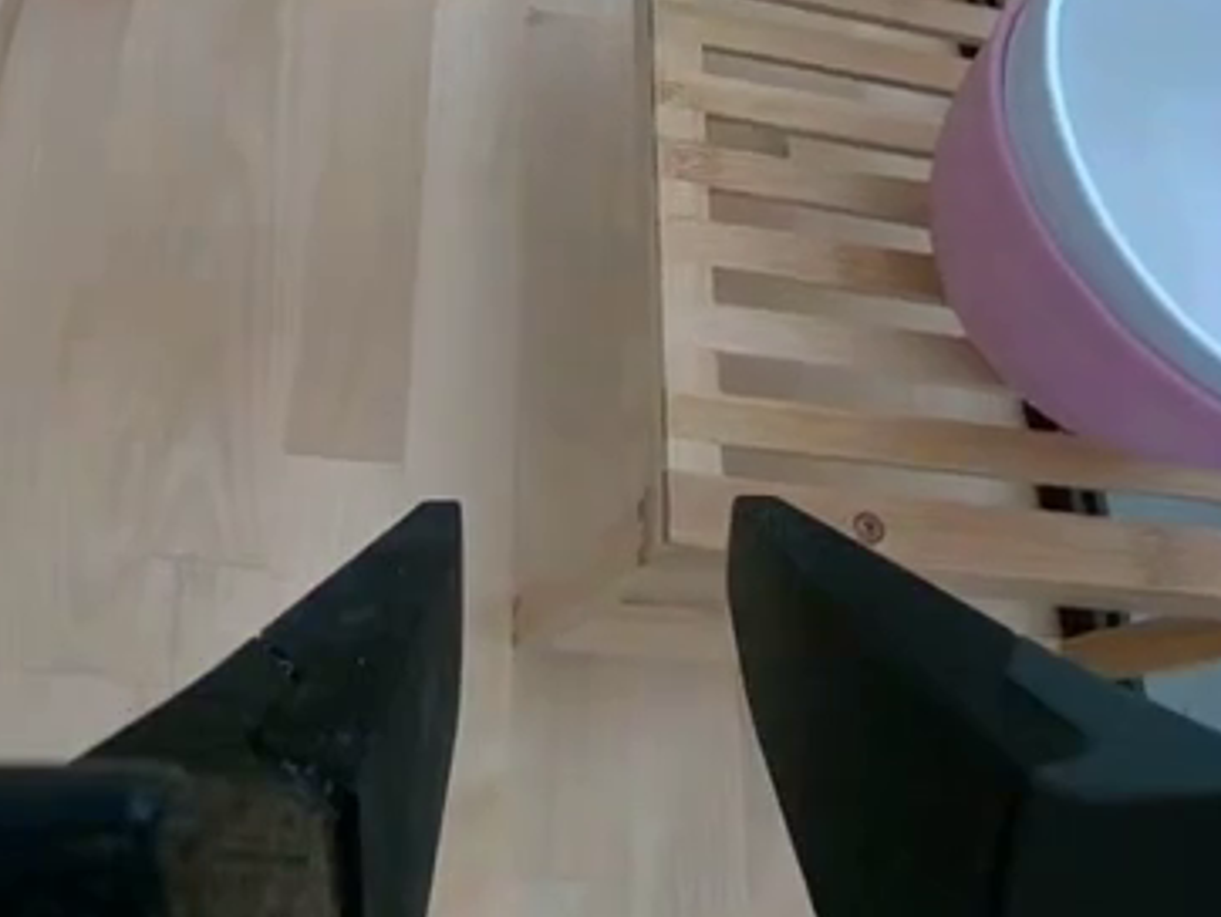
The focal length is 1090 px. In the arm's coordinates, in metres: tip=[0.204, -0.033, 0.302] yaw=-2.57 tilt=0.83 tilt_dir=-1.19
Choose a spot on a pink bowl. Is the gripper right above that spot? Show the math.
Pink bowl: at (1037, 308)
Going straight down, the gripper lands at: (331, 780)
Gap right in the picture ≈ 0.141 m
Gap up in the picture ≈ 0.092 m
Picture right, in the arm's axes = (cos(yaw), sin(yaw)) = (cos(-2.57), sin(-2.57)) = (-0.841, -0.541)
Picture up, in the arm's axes = (-sin(yaw), cos(yaw)) = (0.541, -0.841)
Move = gap right * picture right + gap up * picture up = 0.141 * (-0.841, -0.541) + 0.092 * (0.541, -0.841) = (-0.069, -0.154) m
Goal = tip + move = (0.204, -0.033) + (-0.069, -0.154) = (0.135, -0.187) m
Distance to move = sqrt((-0.069)^2 + (-0.154)^2) = 0.169 m
Lined up (within 0.02 m)? 0.169 >= 0.02, so no
